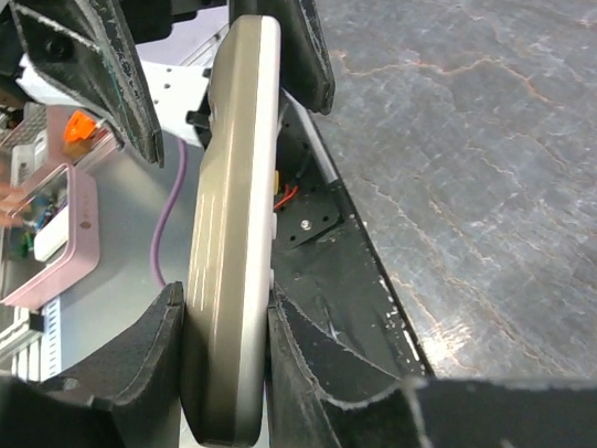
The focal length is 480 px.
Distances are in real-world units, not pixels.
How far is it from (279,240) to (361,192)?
0.319ft

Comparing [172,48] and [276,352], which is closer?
[276,352]

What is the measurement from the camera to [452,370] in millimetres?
390

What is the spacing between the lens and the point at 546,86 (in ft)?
1.440

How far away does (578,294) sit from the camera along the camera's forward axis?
0.369 metres

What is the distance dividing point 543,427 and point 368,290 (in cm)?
41.9

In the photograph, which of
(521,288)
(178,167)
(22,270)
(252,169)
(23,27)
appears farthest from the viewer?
(22,270)

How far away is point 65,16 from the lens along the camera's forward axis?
153 millimetres

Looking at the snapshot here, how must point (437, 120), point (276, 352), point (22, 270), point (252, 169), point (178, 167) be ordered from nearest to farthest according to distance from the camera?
point (276, 352) → point (252, 169) → point (437, 120) → point (178, 167) → point (22, 270)

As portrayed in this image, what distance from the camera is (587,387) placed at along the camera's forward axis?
0.037 m

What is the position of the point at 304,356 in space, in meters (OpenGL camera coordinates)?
(0.001, -0.024, -0.086)

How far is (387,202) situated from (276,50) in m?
0.342

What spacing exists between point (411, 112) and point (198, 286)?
1.381 feet

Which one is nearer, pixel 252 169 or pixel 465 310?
pixel 252 169

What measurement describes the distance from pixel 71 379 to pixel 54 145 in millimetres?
859

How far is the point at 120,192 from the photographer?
709mm

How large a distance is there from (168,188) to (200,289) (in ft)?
1.829

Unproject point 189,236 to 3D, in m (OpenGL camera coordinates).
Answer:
(-0.139, -0.016, -0.594)

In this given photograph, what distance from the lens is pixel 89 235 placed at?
2.215 ft

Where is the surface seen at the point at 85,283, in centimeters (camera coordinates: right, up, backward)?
(-31.7, -8.8, -67.2)

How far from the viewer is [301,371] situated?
0.258 feet

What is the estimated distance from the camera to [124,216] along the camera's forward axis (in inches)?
26.78

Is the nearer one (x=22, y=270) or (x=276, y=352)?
(x=276, y=352)
